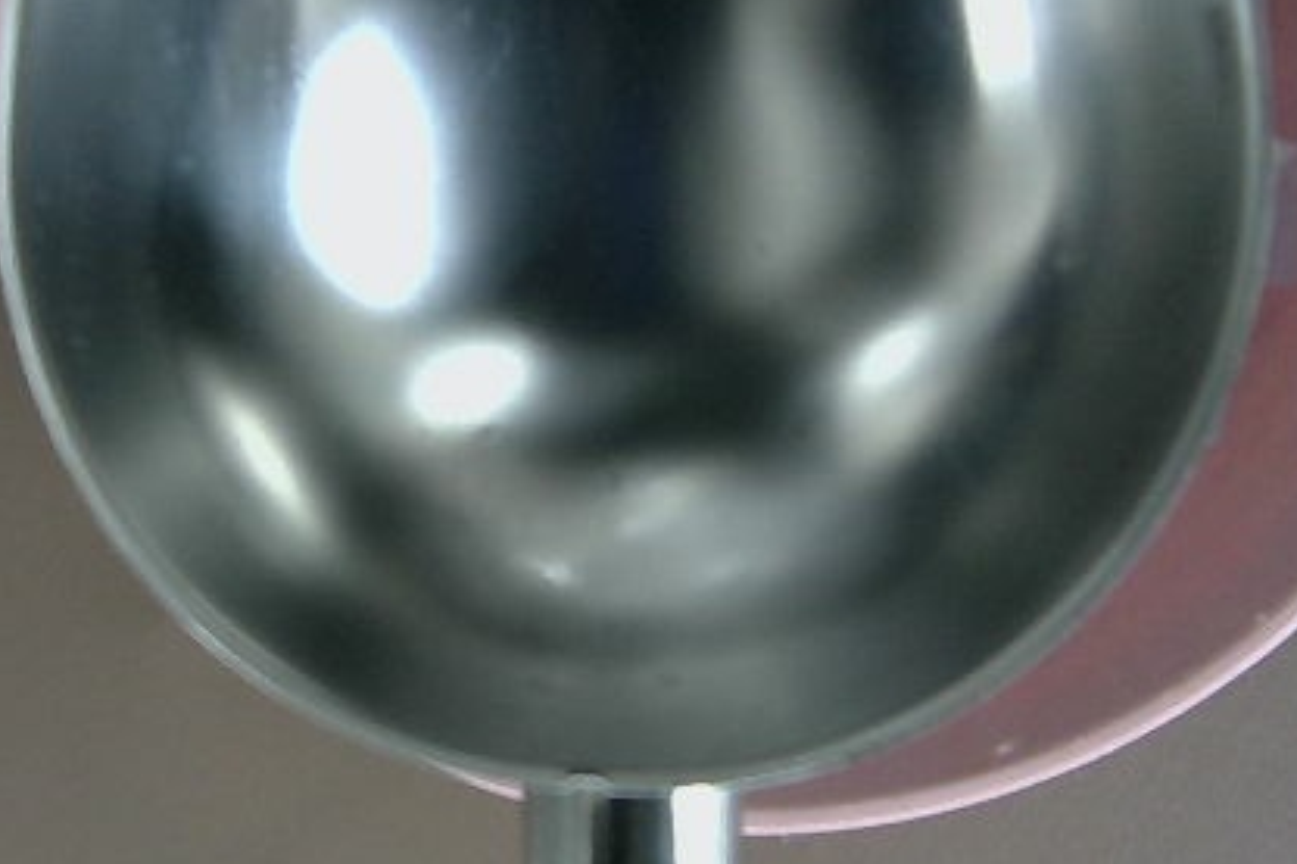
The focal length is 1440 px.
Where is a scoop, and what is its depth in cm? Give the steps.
Location: (625, 157)
Edge pixels: (48, 424), (1214, 424)
Size in pixels = 1214 - 48 = 1166 px
Actual size: about 10.0 cm
Distance from the camera = focal length * actual size / size in pixels = 1440 * 10.0 / 1166 = 12.3 cm
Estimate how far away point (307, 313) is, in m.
0.13
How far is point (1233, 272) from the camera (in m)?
0.13
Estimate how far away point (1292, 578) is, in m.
0.18
